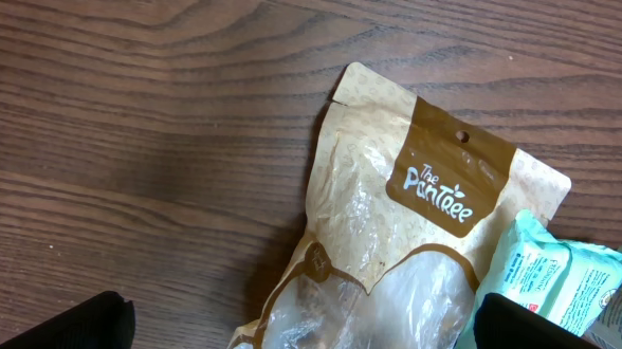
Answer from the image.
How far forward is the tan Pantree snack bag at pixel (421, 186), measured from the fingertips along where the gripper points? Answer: roughly 3.7 inches
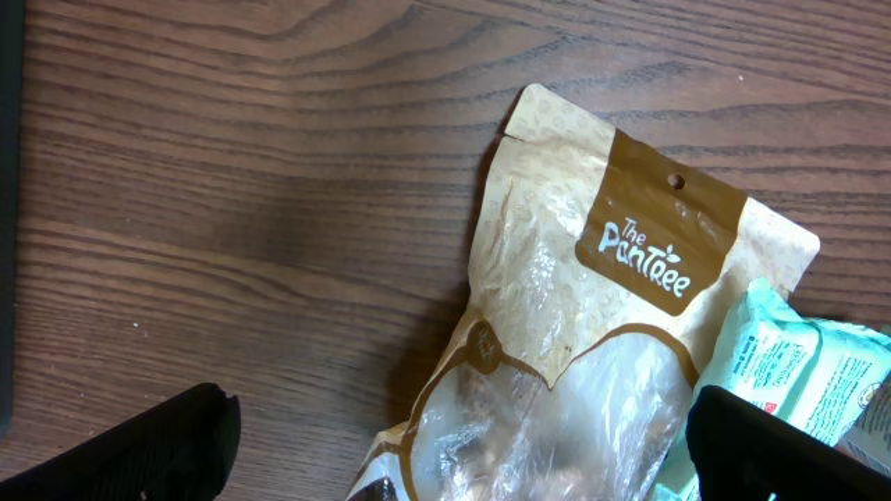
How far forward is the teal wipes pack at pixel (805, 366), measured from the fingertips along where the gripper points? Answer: roughly 2.9 inches
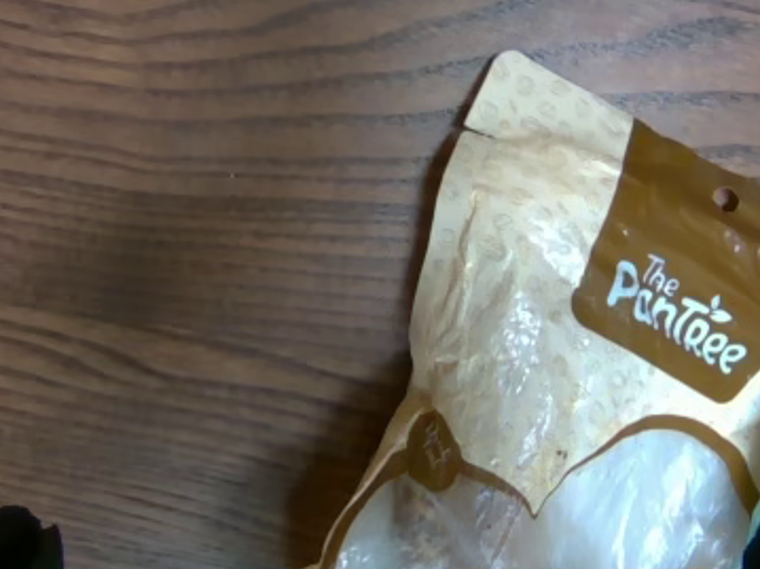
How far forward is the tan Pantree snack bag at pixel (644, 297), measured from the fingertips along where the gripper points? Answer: roughly 3.7 inches
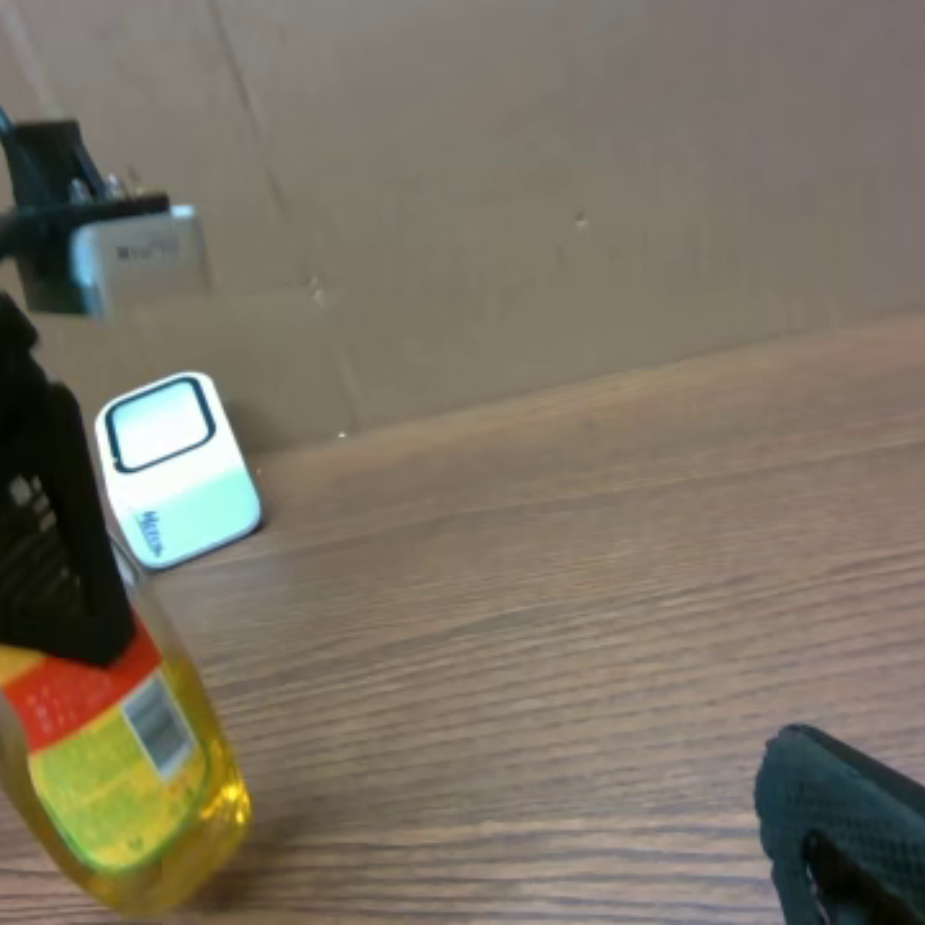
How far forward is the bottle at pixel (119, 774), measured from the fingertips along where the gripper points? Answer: roughly 4.2 inches
